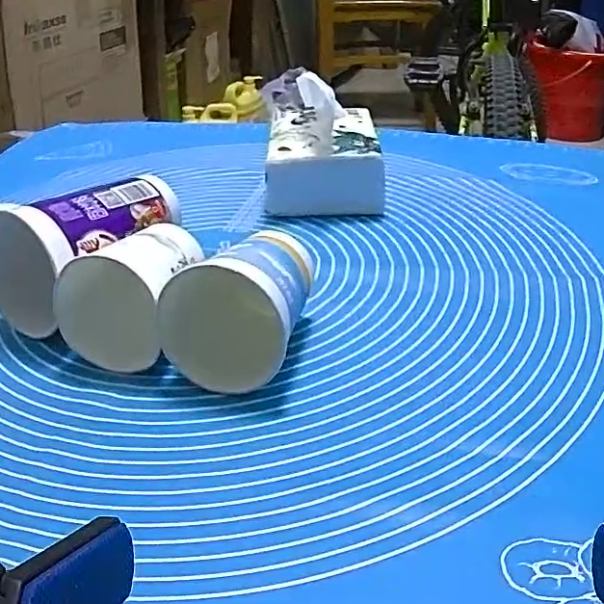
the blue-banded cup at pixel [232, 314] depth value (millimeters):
334
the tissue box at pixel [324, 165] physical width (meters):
0.084
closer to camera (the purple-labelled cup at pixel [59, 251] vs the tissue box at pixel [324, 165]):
purple-labelled cup
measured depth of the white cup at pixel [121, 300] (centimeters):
34.8
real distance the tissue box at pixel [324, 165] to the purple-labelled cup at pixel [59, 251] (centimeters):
21.9
